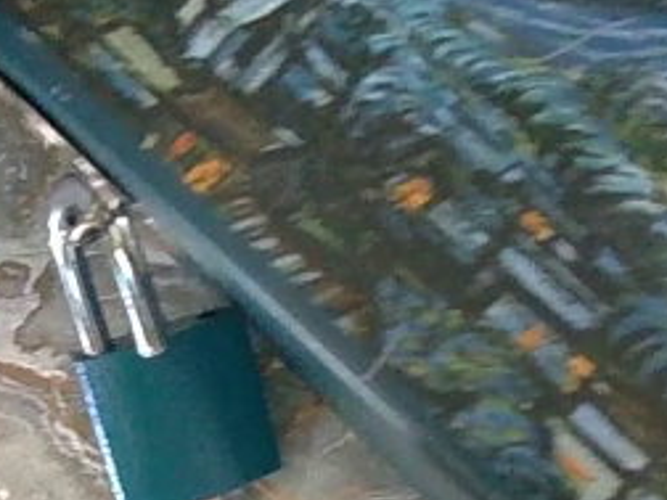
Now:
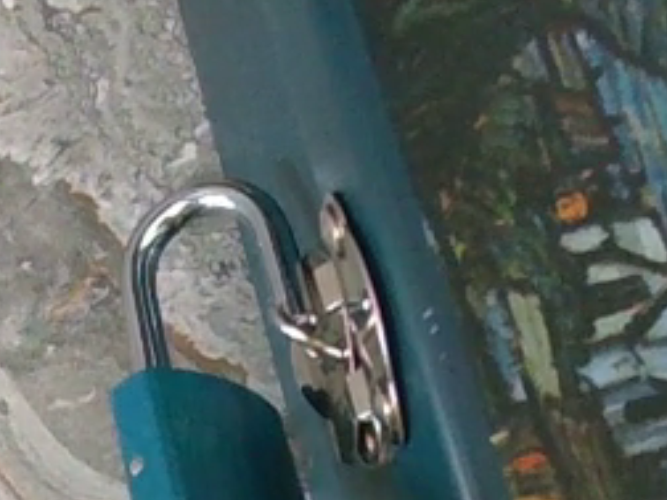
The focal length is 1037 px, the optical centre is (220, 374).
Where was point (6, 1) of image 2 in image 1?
out of view
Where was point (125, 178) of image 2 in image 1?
out of view
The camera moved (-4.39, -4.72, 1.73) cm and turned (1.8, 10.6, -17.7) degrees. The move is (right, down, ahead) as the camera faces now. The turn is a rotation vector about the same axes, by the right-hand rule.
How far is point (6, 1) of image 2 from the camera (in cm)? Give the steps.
Same point in image 1: out of view, so can't triangulate
Depth by eye ≈ 16.6 cm
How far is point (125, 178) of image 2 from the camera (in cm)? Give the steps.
Same point in image 1: out of view, so can't triangulate
Depth by eye ≈ 15.9 cm
